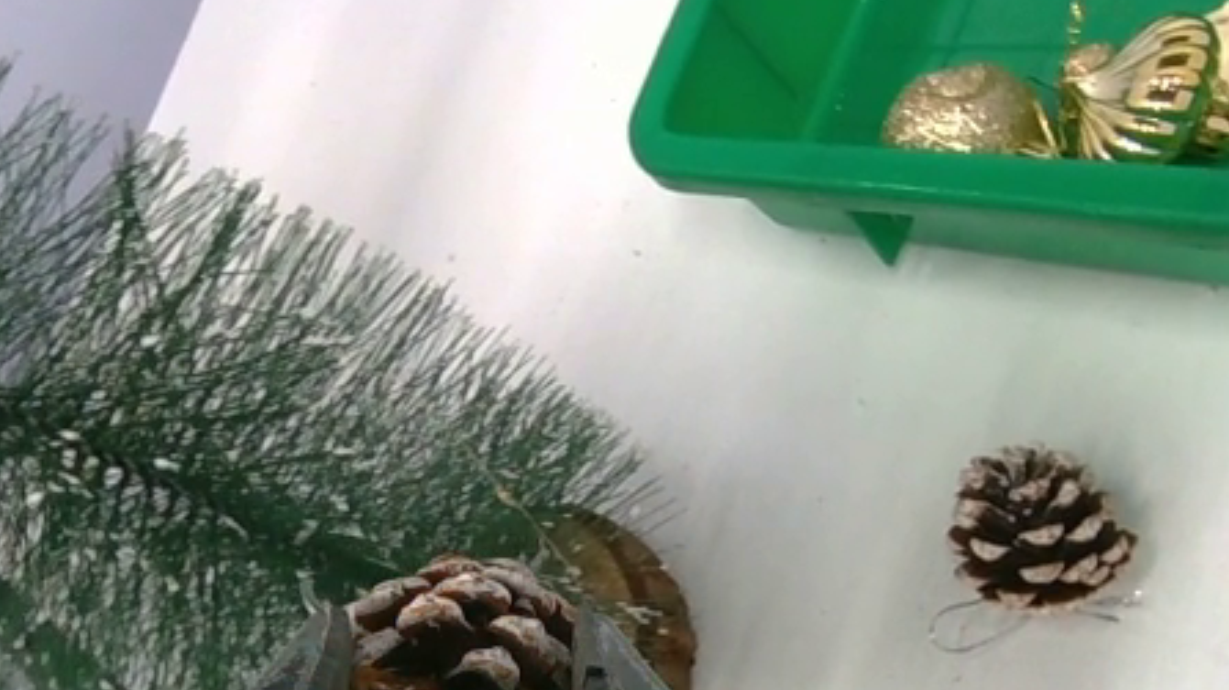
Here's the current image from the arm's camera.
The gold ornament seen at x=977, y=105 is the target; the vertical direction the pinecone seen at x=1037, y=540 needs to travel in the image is up.
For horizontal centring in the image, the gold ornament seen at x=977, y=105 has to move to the left.
